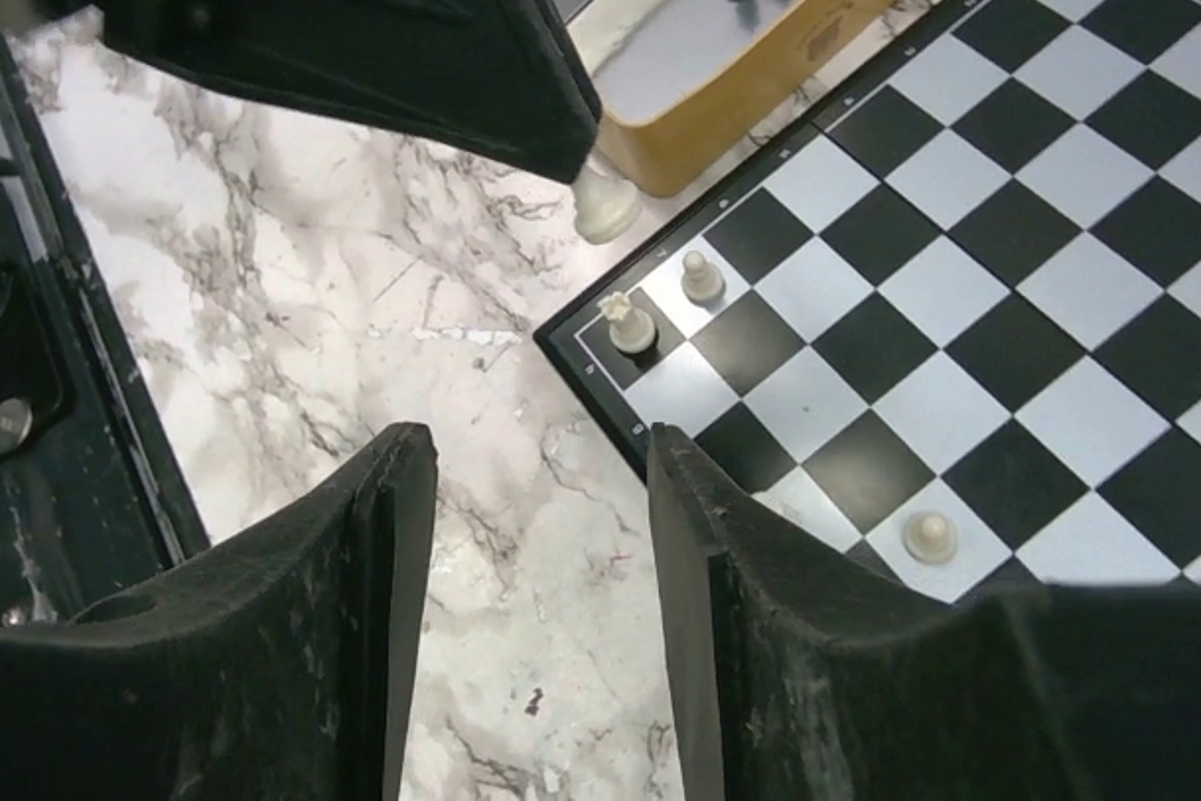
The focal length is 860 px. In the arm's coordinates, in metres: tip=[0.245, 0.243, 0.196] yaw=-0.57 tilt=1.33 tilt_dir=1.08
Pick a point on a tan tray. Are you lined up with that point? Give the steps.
Tan tray: at (803, 42)
Spot straight below the gripper: (701, 587)
Error right in the picture ≈ 0.060 m
Error up in the picture ≈ 0.208 m
Picture right, in the arm's axes = (cos(yaw), sin(yaw)) = (cos(-0.57), sin(-0.57)) = (0.842, -0.540)
Picture up, in the arm's axes = (-sin(yaw), cos(yaw)) = (0.540, 0.842)
Move = error right * picture right + error up * picture up = 0.060 * (0.842, -0.540) + 0.208 * (0.540, 0.842) = (0.163, 0.143) m
Target = tip + move = (0.245, 0.243) + (0.163, 0.143) = (0.408, 0.386) m
Length of the move = sqrt(0.163^2 + 0.143^2) = 0.217 m
Lined up (within 0.02 m)? 0.217 >= 0.02, so no
